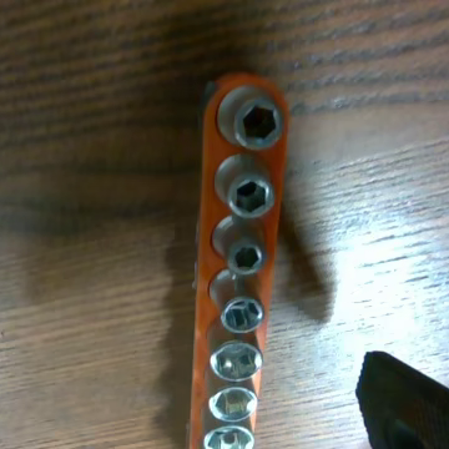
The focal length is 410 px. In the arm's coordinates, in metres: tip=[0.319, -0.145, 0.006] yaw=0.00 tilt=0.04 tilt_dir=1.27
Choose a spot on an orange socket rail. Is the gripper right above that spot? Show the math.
Orange socket rail: pixel (245, 114)
Spot straight below the gripper: (170, 328)
Gap right in the image ≈ 0.014 m
Gap up in the image ≈ 0.059 m
Image right, in the arm's axes = (cos(yaw), sin(yaw)) = (cos(0.00), sin(0.00)) = (1.000, 0.000)
Image up, in the arm's axes = (-sin(yaw), cos(yaw)) = (0.000, 1.000)
Move = gap right × image right + gap up × image up = 0.014 × (1.000, 0.000) + 0.059 × (0.000, 1.000) = (0.014, 0.059) m
Goal = tip + move = (0.319, -0.145) + (0.014, 0.059) = (0.333, -0.086) m
Distance to move = √(0.014² + 0.059²) = 0.061 m
Lined up (within 0.02 m)? 0.061 ≥ 0.02, so no
